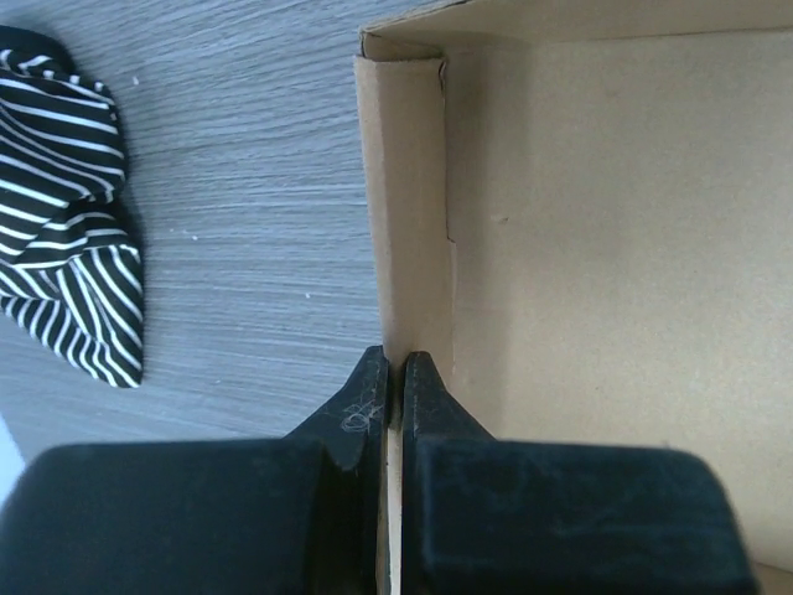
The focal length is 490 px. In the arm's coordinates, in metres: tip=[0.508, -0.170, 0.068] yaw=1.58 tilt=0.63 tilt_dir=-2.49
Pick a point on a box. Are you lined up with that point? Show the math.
Box: pixel (579, 160)
Spot straight below the gripper: (440, 300)
Offset right in the image ≈ 0.044 m
Offset up in the image ≈ 0.057 m
Image right, in the arm's axes = (cos(yaw), sin(yaw)) = (cos(1.58), sin(1.58)) = (-0.009, 1.000)
Image up, in the arm's axes = (-sin(yaw), cos(yaw)) = (-1.000, -0.009)
Move = offset right × image right + offset up × image up = 0.044 × (-0.009, 1.000) + 0.057 × (-1.000, -0.009) = (-0.057, 0.043) m
Goal = tip + move = (0.508, -0.170) + (-0.057, 0.043) = (0.451, -0.127) m
Length of the move = √((-0.057)² + 0.043²) = 0.071 m
Lined up (within 0.02 m)? 0.071 ≥ 0.02, so no
